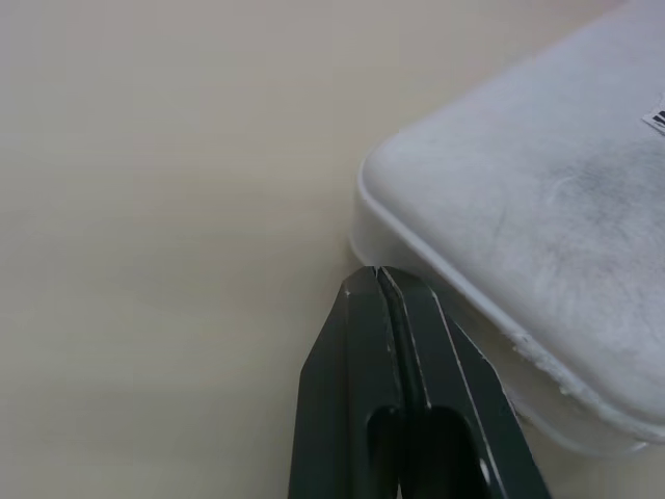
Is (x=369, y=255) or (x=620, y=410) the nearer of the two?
(x=620, y=410)

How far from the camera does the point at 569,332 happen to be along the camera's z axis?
70 millimetres

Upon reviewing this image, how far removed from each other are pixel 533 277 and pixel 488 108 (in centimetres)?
5.2

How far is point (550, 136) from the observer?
10.1 cm

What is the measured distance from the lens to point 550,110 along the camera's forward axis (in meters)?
0.108

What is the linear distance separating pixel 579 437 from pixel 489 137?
2.64 inches

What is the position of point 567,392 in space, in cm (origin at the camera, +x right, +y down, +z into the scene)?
(4.1, 2.5, 7.1)

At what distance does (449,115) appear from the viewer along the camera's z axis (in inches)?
4.02

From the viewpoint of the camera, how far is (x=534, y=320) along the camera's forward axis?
0.237 feet

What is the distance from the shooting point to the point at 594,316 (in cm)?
7.1

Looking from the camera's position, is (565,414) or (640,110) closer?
(565,414)

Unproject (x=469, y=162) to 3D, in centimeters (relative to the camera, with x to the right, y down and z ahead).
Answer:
(3.1, -2.0, 9.2)

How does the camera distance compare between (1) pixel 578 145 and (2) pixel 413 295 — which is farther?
(1) pixel 578 145

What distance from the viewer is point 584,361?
0.069 m

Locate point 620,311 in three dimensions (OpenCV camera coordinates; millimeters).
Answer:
(51, 11, 72)

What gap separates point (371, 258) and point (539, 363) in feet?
0.137

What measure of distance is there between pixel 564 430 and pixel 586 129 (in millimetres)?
74

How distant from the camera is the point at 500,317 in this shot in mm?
75

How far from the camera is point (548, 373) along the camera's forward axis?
0.072 m

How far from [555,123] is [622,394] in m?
0.069

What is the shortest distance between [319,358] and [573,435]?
0.175 feet
